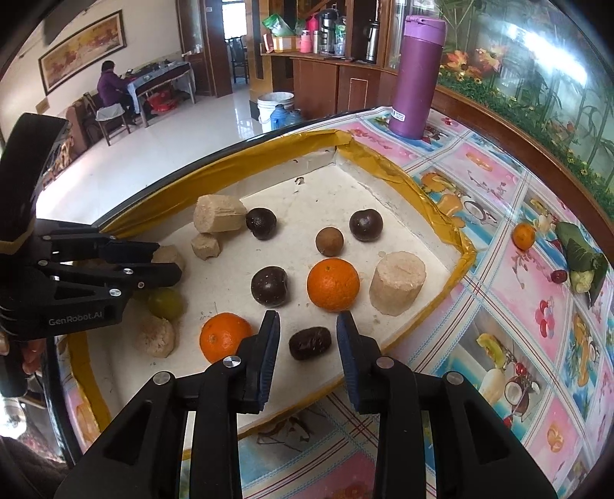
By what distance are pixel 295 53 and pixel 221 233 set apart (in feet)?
5.492

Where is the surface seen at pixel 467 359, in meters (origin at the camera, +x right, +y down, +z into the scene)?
(0.121, 0.077, 0.132)

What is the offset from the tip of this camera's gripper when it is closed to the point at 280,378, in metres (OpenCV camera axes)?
(-0.016, 0.039, 0.002)

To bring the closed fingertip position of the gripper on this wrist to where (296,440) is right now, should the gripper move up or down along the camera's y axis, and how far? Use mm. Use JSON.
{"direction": "down", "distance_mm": 73}

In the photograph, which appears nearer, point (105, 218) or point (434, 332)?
point (434, 332)

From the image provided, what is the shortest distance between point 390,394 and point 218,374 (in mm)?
57

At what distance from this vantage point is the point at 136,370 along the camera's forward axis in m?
0.126

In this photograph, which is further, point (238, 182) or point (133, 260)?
point (238, 182)

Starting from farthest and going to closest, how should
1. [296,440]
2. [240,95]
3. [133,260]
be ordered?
[240,95] > [133,260] > [296,440]

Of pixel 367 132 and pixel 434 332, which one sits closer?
pixel 434 332

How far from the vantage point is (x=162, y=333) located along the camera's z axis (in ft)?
0.431

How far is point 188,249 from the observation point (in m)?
0.188

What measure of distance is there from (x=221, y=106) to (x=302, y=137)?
311.8 centimetres

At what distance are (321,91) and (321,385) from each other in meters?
1.526

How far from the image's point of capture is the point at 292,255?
0.608 feet

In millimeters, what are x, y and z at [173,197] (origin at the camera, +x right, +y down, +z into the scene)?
(-115, -51, 178)

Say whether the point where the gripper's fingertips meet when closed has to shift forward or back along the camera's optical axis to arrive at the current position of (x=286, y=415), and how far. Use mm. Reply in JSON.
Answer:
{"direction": "back", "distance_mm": 36}

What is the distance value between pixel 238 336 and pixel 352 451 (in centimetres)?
10.0

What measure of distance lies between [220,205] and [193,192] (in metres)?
0.043

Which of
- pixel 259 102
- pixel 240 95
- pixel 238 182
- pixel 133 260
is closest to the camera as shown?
pixel 133 260

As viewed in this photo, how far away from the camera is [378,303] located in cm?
15.3

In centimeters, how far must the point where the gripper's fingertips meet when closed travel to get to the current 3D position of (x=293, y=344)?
1.9

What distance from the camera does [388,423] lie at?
0.161 ft

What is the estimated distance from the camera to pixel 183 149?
1836 millimetres

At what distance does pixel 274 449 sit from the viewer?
0.105m

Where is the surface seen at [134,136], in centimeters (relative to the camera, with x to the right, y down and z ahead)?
(-226.2, -158.2, 221.7)

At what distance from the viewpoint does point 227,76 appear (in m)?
2.652
